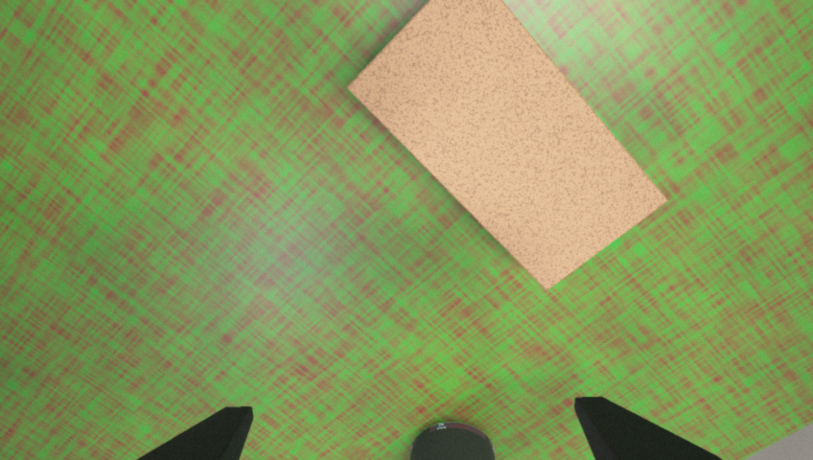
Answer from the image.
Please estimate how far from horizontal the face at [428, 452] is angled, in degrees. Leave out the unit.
90

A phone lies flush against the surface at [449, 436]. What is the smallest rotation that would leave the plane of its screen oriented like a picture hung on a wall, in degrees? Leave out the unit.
0

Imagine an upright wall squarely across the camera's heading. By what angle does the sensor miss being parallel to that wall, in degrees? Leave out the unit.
66

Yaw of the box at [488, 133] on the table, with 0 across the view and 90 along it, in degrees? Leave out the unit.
46

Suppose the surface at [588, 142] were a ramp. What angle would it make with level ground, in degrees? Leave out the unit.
0

